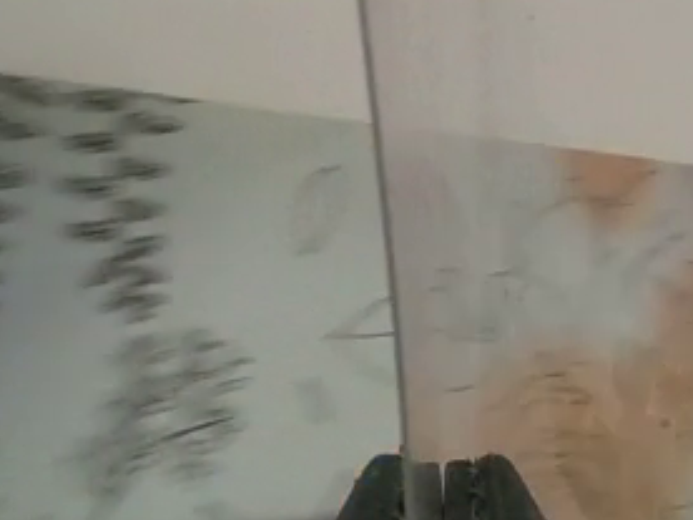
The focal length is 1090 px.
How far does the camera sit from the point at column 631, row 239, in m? Depth: 0.172 m.
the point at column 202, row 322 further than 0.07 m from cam yes
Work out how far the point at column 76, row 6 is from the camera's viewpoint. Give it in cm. 12.7 cm or so.
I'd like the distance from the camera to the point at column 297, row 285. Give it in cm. The camera is 14.1 cm from the point at column 297, row 285.
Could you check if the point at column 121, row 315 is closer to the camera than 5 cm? no
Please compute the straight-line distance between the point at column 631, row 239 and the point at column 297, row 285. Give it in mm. Best guess: 60 mm.
